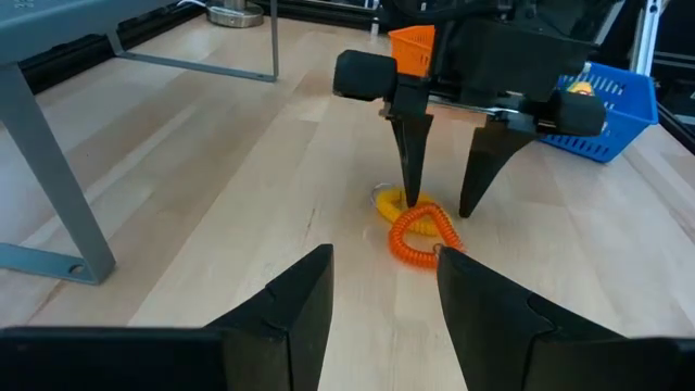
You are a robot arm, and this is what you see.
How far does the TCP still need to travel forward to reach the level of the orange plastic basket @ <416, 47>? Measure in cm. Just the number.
37.6
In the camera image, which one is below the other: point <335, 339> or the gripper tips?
point <335, 339>
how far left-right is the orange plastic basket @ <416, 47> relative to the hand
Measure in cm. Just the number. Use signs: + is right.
+7.0
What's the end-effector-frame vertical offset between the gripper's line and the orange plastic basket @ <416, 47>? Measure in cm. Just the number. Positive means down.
-8.3
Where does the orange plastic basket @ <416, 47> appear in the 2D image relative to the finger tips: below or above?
above
